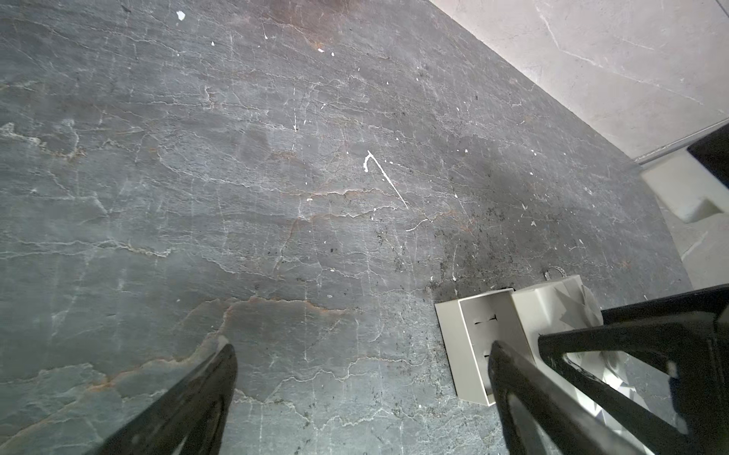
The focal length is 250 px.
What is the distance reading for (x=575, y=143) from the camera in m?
0.518

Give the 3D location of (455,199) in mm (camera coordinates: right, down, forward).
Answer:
(107, -20, 297)

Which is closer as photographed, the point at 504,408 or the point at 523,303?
the point at 504,408

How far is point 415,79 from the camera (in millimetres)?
348

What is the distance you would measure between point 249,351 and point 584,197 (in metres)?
0.548

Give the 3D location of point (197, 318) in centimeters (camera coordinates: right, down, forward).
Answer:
(-10.2, 5.8, 15.6)

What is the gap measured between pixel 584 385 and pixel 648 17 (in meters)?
0.660

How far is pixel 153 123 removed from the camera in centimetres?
18.6

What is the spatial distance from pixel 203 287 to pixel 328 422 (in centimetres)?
11.5

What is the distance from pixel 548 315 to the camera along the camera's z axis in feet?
0.534

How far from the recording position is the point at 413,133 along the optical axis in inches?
12.06

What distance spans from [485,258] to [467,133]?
6.67 inches

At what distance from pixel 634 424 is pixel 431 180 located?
0.222 m

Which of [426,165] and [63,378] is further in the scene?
[426,165]

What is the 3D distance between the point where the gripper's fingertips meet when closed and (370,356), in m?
0.108

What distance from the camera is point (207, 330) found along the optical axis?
157 millimetres

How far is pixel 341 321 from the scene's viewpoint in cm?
19.2

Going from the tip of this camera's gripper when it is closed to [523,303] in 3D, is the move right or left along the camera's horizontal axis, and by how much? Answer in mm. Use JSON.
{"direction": "right", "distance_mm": 108}

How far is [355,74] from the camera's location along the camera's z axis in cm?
30.0

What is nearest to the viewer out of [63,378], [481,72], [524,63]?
[63,378]

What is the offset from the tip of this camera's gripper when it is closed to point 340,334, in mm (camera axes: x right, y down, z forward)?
(-17, 31, 94)

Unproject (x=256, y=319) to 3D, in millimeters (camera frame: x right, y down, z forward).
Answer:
(-71, 63, 170)

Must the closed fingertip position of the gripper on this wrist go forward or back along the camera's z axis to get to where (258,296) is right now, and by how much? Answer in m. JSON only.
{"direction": "forward", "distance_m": 0.079}

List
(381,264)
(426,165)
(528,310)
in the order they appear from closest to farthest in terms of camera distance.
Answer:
(528,310) → (381,264) → (426,165)

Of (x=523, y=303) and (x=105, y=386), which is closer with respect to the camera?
(x=105, y=386)

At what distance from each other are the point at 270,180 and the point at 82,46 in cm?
15.7

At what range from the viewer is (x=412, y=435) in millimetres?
185
